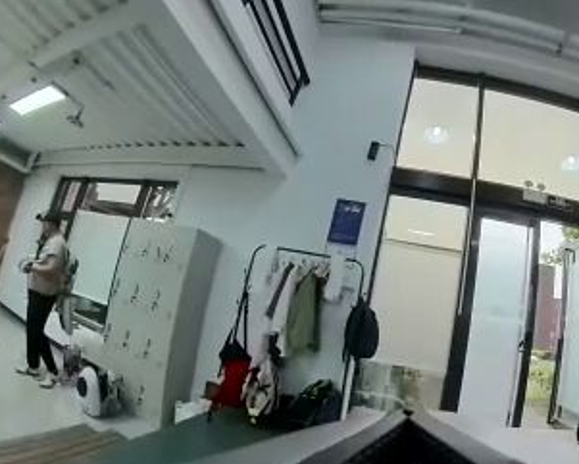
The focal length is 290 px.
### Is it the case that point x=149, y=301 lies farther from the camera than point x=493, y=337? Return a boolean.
True

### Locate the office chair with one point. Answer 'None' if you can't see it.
None

